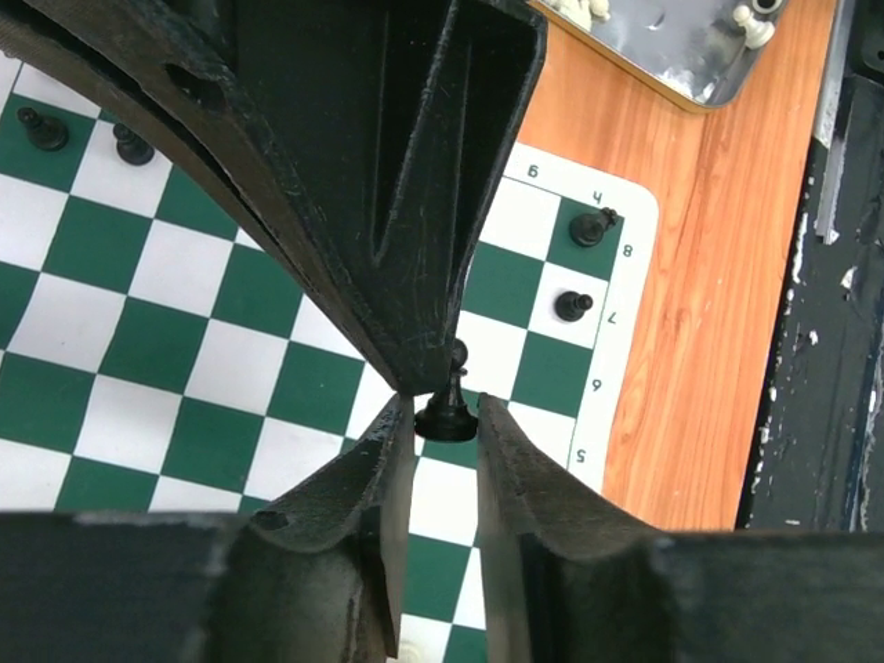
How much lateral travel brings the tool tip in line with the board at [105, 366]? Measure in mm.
left 152 mm
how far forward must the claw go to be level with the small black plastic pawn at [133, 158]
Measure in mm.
149 mm
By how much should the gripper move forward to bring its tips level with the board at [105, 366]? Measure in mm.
74 mm
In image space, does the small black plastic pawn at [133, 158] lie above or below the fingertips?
above
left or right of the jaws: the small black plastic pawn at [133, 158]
left
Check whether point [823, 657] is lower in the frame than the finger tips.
yes
